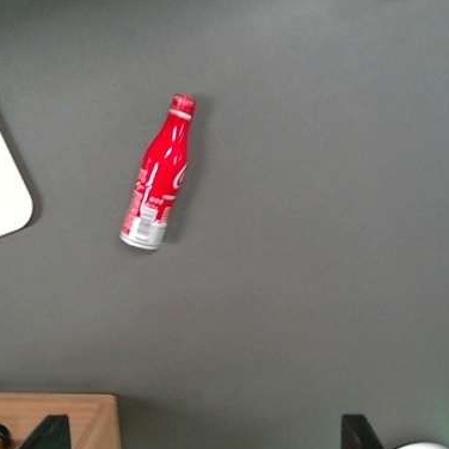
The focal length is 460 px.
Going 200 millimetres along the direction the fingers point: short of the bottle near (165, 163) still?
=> Yep
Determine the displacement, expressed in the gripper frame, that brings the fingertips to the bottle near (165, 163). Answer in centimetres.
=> 6.9 to the left; 12.4 up; 41.1 forward
